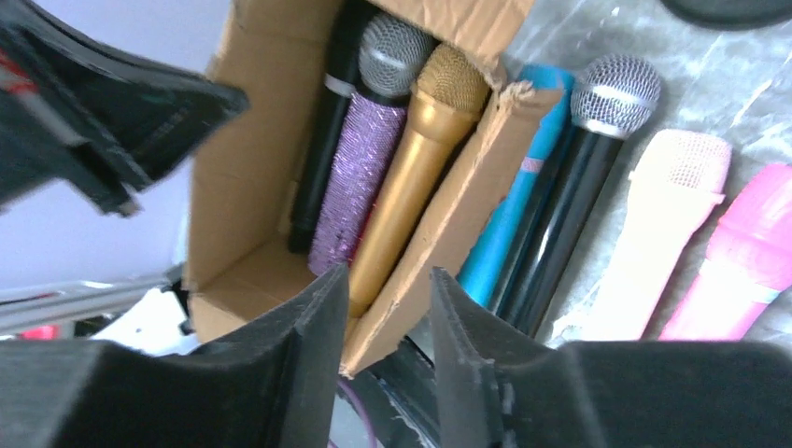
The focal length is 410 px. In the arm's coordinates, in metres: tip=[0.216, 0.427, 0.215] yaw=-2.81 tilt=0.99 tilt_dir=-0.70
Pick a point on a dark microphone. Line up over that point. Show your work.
Dark microphone: pixel (617, 88)
Going straight down, the gripper lands at: (548, 235)
Offset right in the picture: about 0.045 m
Offset up in the picture: about 0.093 m
Picture right, in the arm's axes = (cos(yaw), sin(yaw)) = (cos(-2.81), sin(-2.81)) = (-0.946, -0.326)
Picture up, in the arm's axes = (-sin(yaw), cos(yaw)) = (0.326, -0.946)
Move = offset right * picture right + offset up * picture up = 0.045 * (-0.946, -0.326) + 0.093 * (0.326, -0.946) = (-0.012, -0.103) m
New position = tip + move = (0.216, 0.427) + (-0.012, -0.103) = (0.204, 0.324) m
Distance to move = sqrt((-0.012)^2 + (-0.103)^2) = 0.104 m
Lined up already (within 0.02 m)? 0.104 >= 0.02, so no
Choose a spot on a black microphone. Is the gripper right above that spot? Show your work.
Black microphone: pixel (342, 75)
Going straight down, the gripper lands at: (548, 235)
Offset right in the picture: about -0.125 m
Offset up in the picture: about 0.116 m
Picture right, in the arm's axes = (cos(yaw), sin(yaw)) = (cos(-2.81), sin(-2.81)) = (-0.946, -0.326)
Picture up, in the arm's axes = (-sin(yaw), cos(yaw)) = (0.326, -0.946)
Move = offset right * picture right + offset up * picture up = -0.125 * (-0.946, -0.326) + 0.116 * (0.326, -0.946) = (0.156, -0.069) m
New position = tip + move = (0.216, 0.427) + (0.156, -0.069) = (0.372, 0.358) m
Distance to move = sqrt(0.156^2 + (-0.069)^2) = 0.171 m
Lined up (within 0.02 m)? 0.171 >= 0.02, so no
